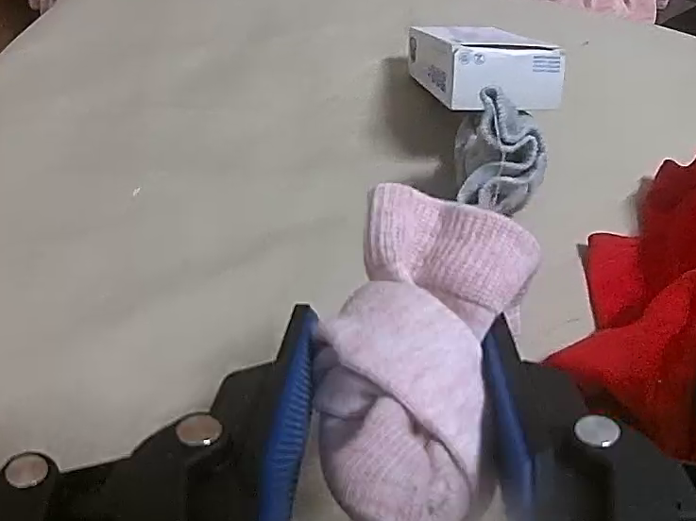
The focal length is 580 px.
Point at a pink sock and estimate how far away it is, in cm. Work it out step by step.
Position in the image: (400, 358)
Edge pixels: (323, 346), (483, 386)
Size in pixels = sqrt((483 - 323)**2 + (386 - 346)**2) = 165 px
True size ~ 2.9 cm
Distance from the camera = focal length * true size / size in pixels = 580 * 2.9 / 165 = 10.2 cm
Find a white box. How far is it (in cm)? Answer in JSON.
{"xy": [452, 64], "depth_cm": 24.9}
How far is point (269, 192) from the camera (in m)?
0.26
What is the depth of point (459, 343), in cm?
10.2
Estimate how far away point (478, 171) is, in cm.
23.6
